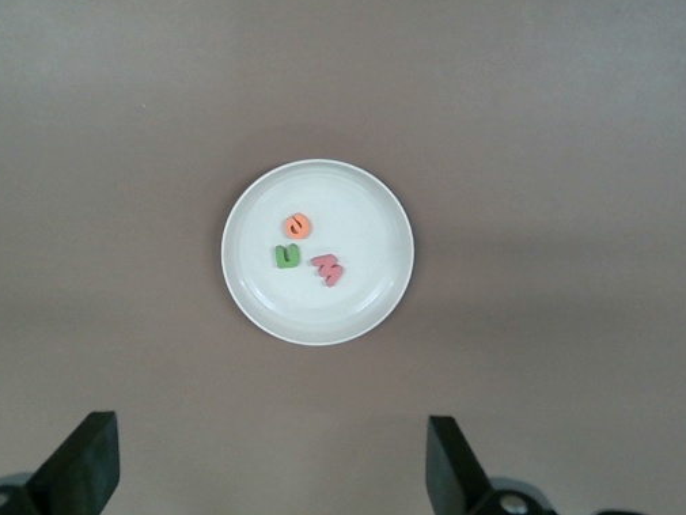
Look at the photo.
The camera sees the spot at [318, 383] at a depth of 606mm.
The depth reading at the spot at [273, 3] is 498mm.
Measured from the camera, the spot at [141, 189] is 534mm away.
